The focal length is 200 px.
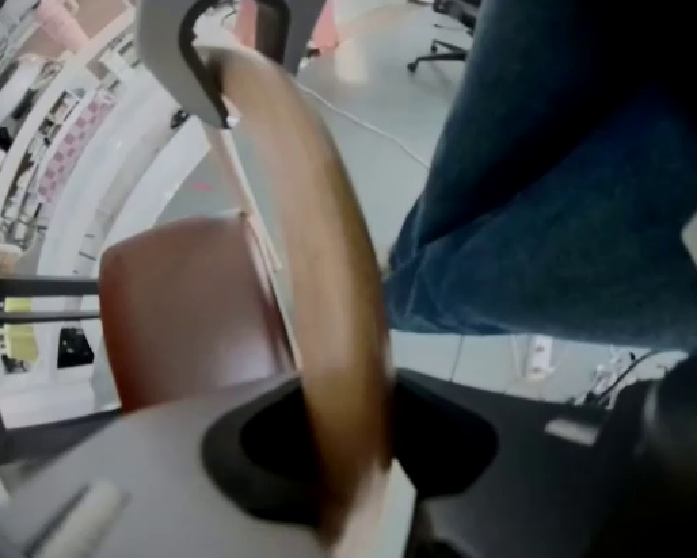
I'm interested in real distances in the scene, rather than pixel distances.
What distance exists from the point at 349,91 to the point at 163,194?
3.917ft

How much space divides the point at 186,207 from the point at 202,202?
3.77 inches

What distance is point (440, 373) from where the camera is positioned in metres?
0.660

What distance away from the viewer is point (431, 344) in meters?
0.675

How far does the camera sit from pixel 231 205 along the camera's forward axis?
731 mm

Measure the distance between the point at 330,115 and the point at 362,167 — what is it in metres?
0.326

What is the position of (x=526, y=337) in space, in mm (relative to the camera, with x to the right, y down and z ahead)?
(697, 239, 643)

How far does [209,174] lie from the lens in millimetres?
750

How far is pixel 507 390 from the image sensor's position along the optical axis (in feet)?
2.041

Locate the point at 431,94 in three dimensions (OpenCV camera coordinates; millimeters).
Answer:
(431, -936, 769)

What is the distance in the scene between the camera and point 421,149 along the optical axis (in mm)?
734

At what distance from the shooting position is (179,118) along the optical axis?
1.065 m

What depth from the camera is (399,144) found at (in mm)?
736

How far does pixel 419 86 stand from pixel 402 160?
54.7 cm

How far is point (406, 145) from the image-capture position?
734 millimetres

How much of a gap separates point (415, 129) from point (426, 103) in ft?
0.701

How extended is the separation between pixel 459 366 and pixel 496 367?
163 millimetres

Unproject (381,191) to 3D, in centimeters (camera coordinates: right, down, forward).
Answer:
(12.5, -32.6, 71.7)
